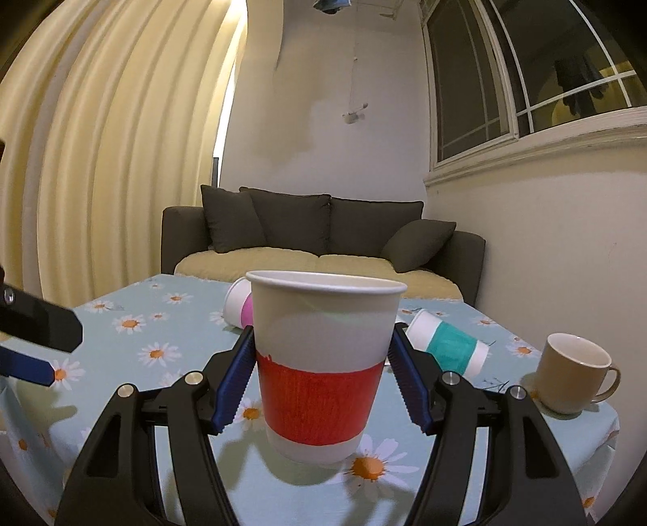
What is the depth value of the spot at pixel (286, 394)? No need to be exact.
about 9 centimetres
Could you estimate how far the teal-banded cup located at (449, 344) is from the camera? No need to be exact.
about 22 centimetres
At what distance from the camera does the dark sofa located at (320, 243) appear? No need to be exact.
about 138 centimetres
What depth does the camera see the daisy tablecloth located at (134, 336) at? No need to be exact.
about 25 centimetres
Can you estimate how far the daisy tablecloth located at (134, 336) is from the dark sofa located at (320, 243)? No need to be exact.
about 118 centimetres
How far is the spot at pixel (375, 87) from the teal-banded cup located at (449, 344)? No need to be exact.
about 176 centimetres
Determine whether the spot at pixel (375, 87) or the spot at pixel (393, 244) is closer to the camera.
the spot at pixel (393, 244)
